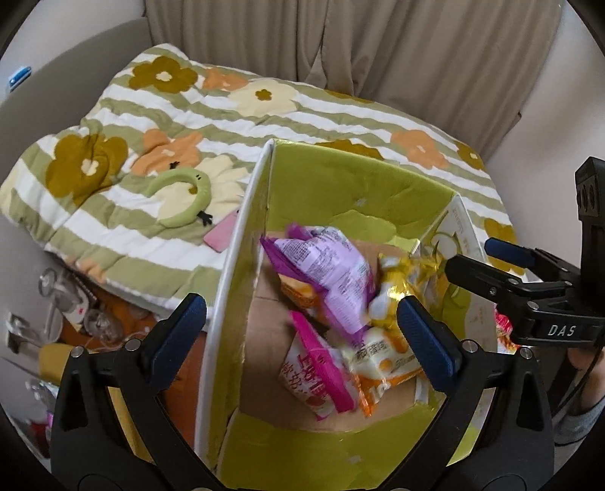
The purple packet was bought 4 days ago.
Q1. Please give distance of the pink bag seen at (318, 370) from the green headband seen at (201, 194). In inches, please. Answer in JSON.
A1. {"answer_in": 18.6}

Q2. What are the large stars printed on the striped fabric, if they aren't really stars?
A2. Flowers

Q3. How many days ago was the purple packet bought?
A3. 4 days

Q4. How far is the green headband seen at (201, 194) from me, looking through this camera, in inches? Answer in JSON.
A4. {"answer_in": 20.0}

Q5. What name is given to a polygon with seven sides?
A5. A heptagon

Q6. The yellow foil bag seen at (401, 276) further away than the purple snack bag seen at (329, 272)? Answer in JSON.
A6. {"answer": true}

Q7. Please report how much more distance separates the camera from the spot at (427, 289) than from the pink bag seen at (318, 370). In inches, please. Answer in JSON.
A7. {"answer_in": 4.2}

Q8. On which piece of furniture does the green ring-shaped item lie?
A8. Bed

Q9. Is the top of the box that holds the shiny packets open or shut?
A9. It is open

